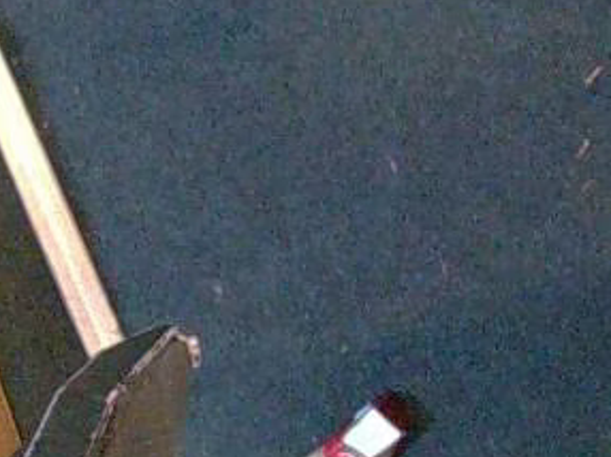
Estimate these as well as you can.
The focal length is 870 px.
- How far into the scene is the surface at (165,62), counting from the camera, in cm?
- Approximately 72.8cm.
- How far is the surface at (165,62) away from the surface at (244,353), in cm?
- About 24.4cm apart.
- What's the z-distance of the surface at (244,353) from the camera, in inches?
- 27.2in or so.
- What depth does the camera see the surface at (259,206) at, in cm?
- Roughly 69.4cm from the viewpoint.
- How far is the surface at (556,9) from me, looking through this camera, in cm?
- Looks like 63.3cm.
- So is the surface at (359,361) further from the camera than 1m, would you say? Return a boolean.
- False
